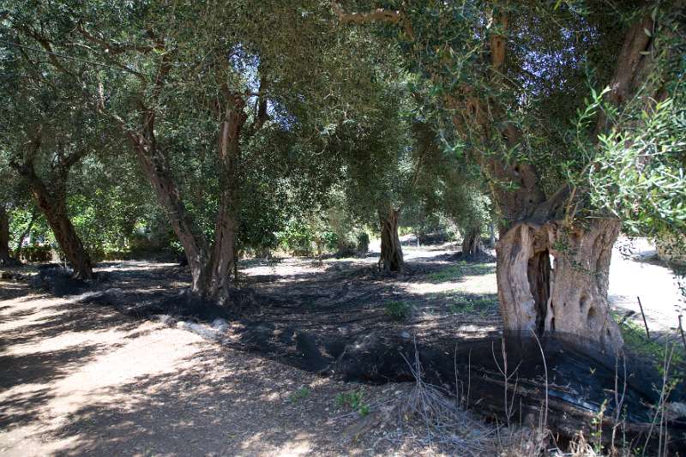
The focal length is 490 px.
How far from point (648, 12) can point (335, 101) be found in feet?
12.4

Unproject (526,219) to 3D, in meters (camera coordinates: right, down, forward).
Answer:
(1.85, -0.09, 4.91)

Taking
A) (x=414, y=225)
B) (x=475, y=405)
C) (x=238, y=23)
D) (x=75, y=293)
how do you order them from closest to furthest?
1. (x=475, y=405)
2. (x=238, y=23)
3. (x=75, y=293)
4. (x=414, y=225)

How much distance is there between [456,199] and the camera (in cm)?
1670

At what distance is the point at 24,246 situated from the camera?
80.0 ft

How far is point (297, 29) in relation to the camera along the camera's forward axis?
20.8 ft

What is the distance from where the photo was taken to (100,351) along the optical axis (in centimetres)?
762

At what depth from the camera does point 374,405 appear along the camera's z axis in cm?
466

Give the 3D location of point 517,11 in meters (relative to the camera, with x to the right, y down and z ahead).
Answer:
(1.65, -2.05, 4.59)

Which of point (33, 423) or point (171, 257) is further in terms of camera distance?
point (171, 257)

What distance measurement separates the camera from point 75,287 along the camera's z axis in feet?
45.3

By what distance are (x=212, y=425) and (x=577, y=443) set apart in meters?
3.18

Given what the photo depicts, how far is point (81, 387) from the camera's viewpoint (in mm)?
5828

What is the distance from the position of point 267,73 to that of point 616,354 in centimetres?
572

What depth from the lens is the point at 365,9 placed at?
5.49 meters

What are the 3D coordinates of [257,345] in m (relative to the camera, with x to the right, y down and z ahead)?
(-1.26, 1.72, 7.16)

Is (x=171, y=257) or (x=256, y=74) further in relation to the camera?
(x=171, y=257)

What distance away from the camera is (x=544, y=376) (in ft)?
13.5

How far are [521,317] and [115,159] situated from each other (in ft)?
36.9

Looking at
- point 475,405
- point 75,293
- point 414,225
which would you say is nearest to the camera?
point 475,405

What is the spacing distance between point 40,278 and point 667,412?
16.9 metres

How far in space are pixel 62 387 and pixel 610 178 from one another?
6.20 m

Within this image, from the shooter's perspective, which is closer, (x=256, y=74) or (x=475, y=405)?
(x=475, y=405)
